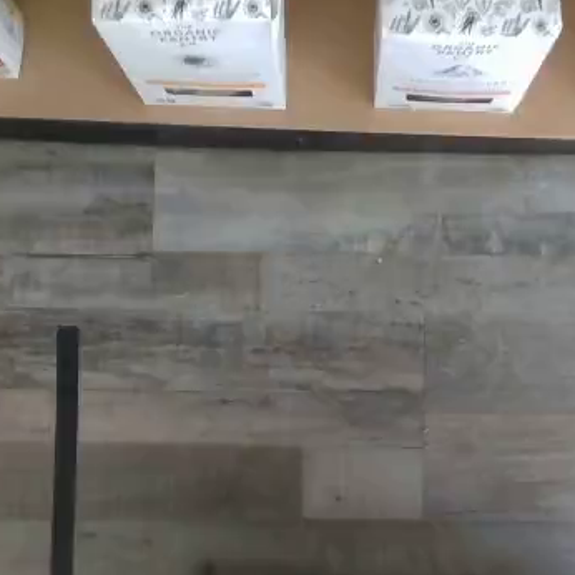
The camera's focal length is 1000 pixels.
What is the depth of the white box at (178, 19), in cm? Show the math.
Actual size ≈ 12.5 cm
Edge pixels: (93, 19), (283, 19)
Size in the image = 283 − 93 = 190 px
Distance from the camera = focal length × actual size / size in the image = 1000 × 12.5 / 190 = 65.8 cm
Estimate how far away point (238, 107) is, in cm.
84.1
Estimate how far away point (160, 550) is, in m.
0.870
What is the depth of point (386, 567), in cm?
87.1
